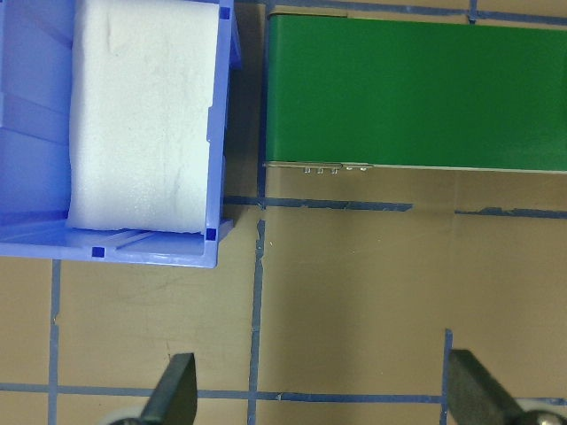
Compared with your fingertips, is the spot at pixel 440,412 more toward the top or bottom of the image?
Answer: bottom
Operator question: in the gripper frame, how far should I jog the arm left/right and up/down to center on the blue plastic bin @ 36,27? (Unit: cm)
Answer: 25.0 to the left, then 20.8 up
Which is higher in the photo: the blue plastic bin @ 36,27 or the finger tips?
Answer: the blue plastic bin @ 36,27
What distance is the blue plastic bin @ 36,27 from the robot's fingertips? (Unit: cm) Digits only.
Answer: 40.9
